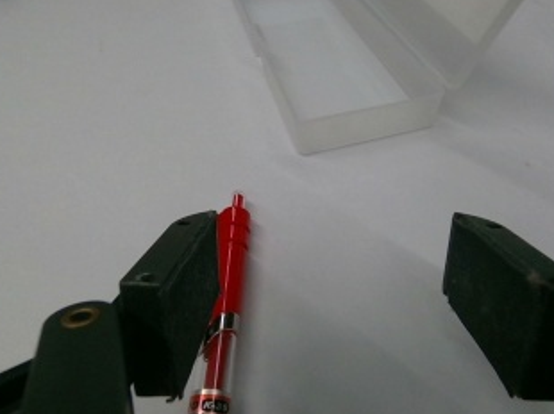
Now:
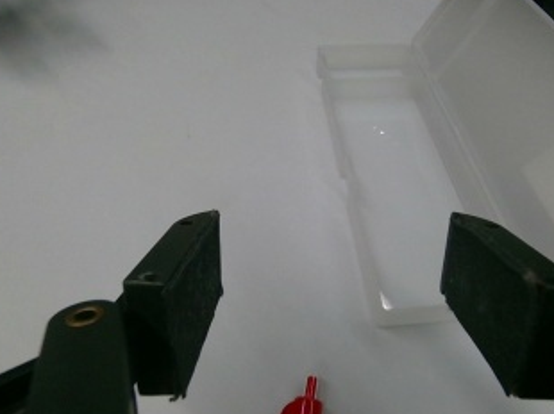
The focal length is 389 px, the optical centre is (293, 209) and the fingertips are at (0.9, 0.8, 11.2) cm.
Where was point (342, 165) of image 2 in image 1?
[258, 48]
